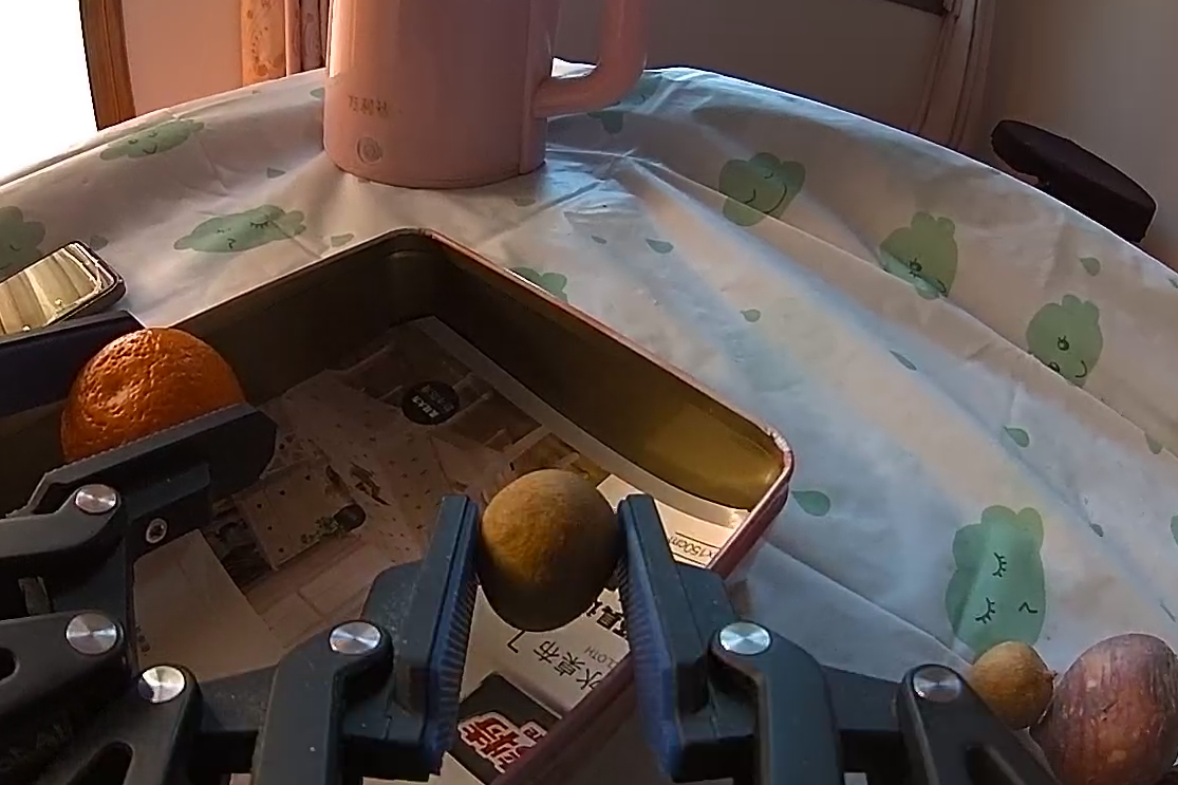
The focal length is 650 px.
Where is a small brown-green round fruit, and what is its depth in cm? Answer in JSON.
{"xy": [547, 559], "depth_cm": 10.2}
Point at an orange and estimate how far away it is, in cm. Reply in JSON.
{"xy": [143, 382], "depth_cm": 11.6}
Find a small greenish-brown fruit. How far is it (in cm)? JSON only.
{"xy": [1011, 678], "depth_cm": 11.7}
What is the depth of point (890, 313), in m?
0.270
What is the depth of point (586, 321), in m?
0.179
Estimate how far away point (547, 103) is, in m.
0.343
